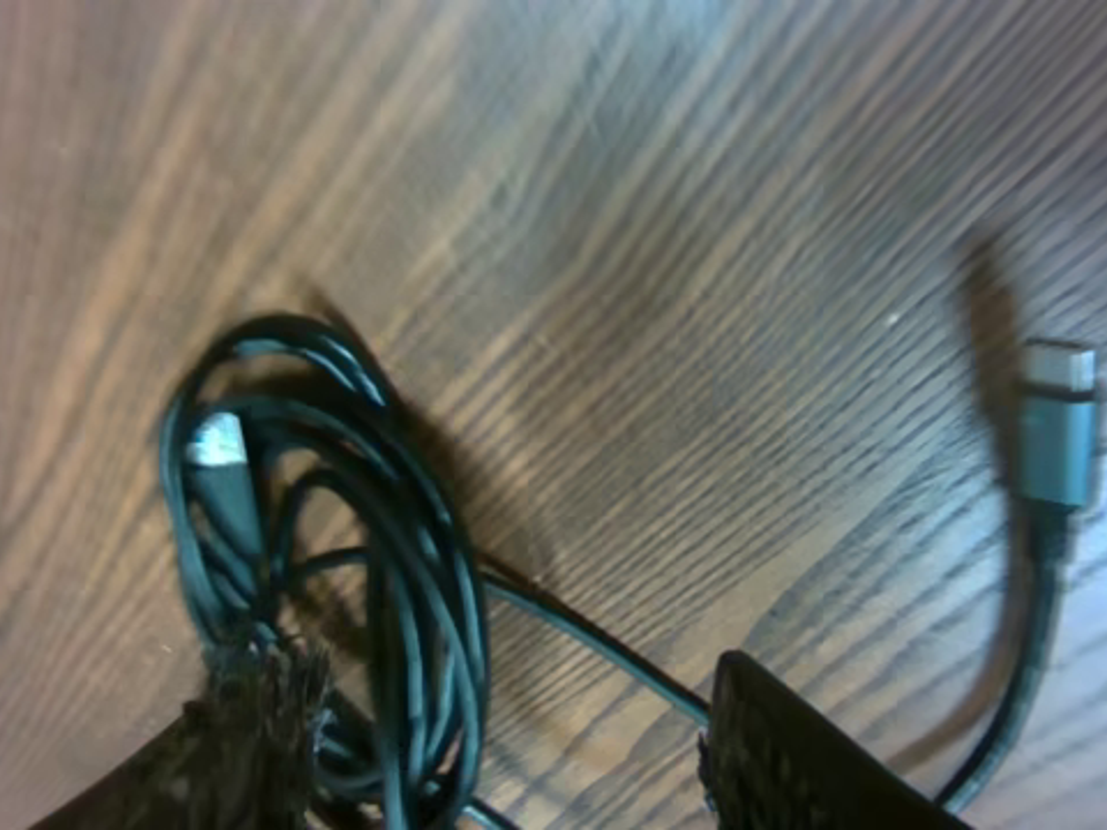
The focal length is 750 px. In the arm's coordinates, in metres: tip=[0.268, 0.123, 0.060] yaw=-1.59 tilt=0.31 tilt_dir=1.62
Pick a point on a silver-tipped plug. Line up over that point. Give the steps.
Silver-tipped plug: pixel (1059, 427)
Spot straight below the gripper: (625, 441)
Gap right in the image ~ 0.068 m
Gap up in the image ~ 0.023 m
Image right, in the arm's axes = (cos(yaw), sin(yaw)) = (cos(-1.59), sin(-1.59)) = (-0.019, -1.000)
Image up, in the arm's axes = (-sin(yaw), cos(yaw)) = (1.000, -0.019)
Move = gap right * image right + gap up * image up = 0.068 * (-0.019, -1.000) + 0.023 * (1.000, -0.019) = (0.022, -0.068) m
New position = tip + move = (0.268, 0.123) + (0.022, -0.068) = (0.290, 0.055) m
Distance to move = sqrt(0.022**2 + (-0.068)**2) = 0.071 m
Lined up already (within 0.02 m)? 0.071 >= 0.02, so no
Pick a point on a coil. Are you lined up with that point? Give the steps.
Coil: pixel (367, 531)
Spot straight below the gripper: (625, 441)
Gap right in the image ~ -0.055 m
Gap up in the image ~ -0.026 m
Image right, in the arm's axes = (cos(yaw), sin(yaw)) = (cos(-1.59), sin(-1.59)) = (-0.019, -1.000)
Image up, in the arm's axes = (-sin(yaw), cos(yaw)) = (1.000, -0.019)
Move = gap right * image right + gap up * image up = -0.055 * (-0.019, -1.000) + (-0.026) * (1.000, -0.019) = (-0.025, 0.055) m
New position = tip + move = (0.268, 0.123) + (-0.025, 0.055) = (0.243, 0.178) m
Distance to move = sqrt((-0.025)**2 + 0.055**2) = 0.060 m
Lined up (within 0.02 m)? 0.060 >= 0.02, so no
